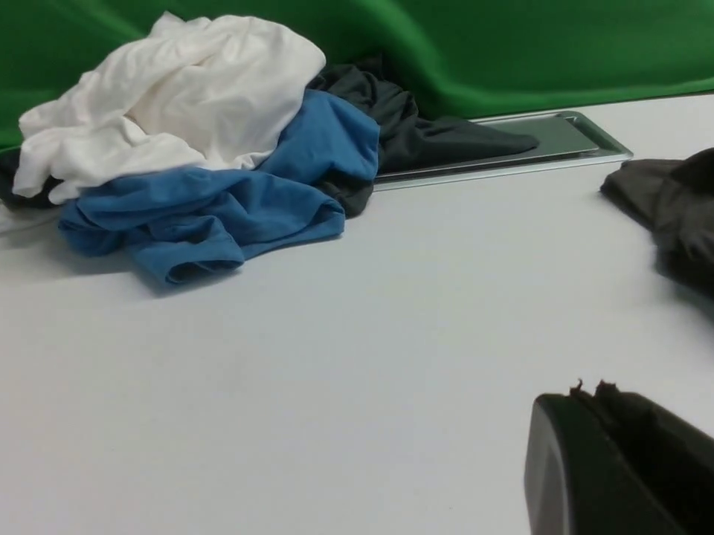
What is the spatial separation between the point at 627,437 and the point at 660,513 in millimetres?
16

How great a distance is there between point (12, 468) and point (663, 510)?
0.311m

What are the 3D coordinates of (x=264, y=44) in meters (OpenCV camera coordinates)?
(-0.073, -0.175, 0.528)

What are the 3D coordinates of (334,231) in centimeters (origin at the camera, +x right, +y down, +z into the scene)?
(-1.6, -2.6, 48.0)

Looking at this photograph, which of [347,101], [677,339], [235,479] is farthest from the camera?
[347,101]

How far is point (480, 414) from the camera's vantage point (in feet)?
1.075

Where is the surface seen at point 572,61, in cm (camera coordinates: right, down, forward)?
(20.5, -19.7, 65.3)

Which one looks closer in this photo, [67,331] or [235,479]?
[235,479]

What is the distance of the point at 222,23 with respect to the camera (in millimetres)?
544

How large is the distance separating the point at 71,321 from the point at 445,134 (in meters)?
0.369

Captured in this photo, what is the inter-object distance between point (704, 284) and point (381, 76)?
1.114 ft

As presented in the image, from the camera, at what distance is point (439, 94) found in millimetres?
644

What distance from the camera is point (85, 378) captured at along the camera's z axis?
0.366 metres

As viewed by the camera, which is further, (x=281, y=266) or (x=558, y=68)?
(x=558, y=68)

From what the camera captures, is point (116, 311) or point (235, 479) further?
point (116, 311)

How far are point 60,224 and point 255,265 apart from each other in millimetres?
142

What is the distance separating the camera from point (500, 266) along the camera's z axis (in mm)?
439

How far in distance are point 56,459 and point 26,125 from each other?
320 millimetres

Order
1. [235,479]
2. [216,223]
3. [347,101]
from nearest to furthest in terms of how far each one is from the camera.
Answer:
[235,479] → [216,223] → [347,101]

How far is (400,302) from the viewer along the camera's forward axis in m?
0.411

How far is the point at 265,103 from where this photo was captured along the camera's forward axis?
1.674ft

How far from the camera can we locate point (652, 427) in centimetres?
10.3

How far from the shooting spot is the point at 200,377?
36.2cm
